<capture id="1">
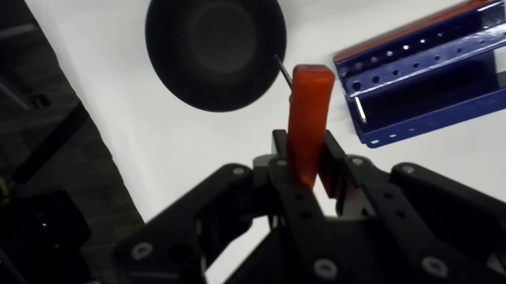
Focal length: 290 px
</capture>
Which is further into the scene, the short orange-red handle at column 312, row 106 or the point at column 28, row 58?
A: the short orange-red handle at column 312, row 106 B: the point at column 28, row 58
B: the point at column 28, row 58

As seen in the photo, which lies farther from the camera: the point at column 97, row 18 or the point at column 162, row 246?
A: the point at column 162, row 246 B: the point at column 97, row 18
B: the point at column 97, row 18

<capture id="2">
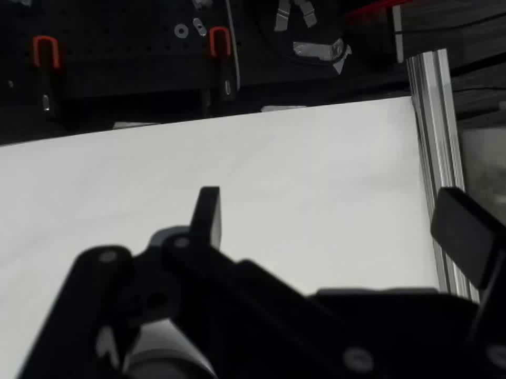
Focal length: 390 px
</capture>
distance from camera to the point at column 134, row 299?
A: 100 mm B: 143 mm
A: 100 mm

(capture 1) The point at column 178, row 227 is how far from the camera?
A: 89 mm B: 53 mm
A: 89 mm

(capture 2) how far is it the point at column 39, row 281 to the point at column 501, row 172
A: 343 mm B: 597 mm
B: 597 mm

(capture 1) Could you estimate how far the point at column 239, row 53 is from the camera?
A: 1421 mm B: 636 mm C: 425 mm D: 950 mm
C: 425 mm

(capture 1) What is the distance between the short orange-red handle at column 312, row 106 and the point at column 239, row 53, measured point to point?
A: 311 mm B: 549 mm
A: 311 mm

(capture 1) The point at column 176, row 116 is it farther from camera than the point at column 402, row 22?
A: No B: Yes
B: Yes

